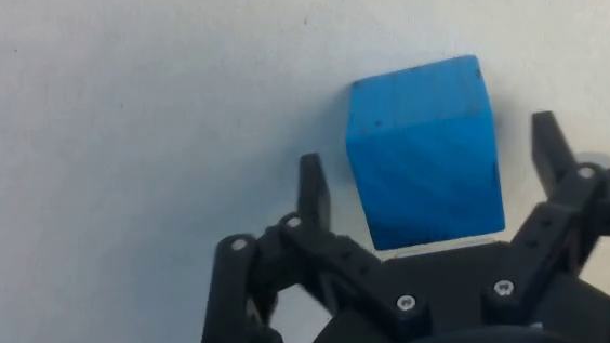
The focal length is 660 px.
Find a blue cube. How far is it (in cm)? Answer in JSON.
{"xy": [423, 161], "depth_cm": 22.1}
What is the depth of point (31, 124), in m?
0.283
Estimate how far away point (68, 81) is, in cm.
27.0
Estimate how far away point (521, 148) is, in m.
0.275
